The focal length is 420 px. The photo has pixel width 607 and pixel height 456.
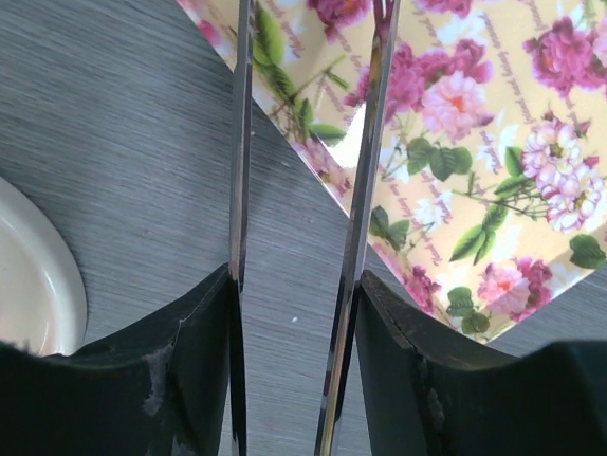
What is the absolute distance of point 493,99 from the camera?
199 mm

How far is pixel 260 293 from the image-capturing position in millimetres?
227

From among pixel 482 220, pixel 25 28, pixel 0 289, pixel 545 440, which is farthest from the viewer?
pixel 482 220

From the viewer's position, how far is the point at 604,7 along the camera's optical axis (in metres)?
0.190

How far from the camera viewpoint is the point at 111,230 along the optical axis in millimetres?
200

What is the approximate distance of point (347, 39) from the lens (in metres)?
0.179

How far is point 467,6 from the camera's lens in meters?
0.180

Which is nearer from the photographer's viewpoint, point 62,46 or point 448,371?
point 448,371

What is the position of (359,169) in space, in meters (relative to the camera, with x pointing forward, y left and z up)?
(0.196, -0.026, 0.027)

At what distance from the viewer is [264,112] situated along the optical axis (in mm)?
173

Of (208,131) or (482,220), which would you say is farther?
(482,220)

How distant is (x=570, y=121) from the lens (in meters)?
0.211

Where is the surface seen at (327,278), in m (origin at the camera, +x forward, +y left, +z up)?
(0.230, -0.013, -0.028)

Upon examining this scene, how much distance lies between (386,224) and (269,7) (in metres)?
0.117

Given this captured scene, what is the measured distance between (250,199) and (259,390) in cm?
12.5

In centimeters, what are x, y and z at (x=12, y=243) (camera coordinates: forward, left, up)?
(18.5, 13.2, -0.7)

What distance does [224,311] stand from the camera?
0.405ft

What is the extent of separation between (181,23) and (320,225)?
4.44 inches

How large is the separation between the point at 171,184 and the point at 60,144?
0.050m

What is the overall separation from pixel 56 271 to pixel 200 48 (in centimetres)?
12.1

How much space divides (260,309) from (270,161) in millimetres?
84

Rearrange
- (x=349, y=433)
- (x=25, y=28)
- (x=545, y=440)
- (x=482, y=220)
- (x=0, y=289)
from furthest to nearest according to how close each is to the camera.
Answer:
(x=349, y=433) → (x=482, y=220) → (x=0, y=289) → (x=25, y=28) → (x=545, y=440)
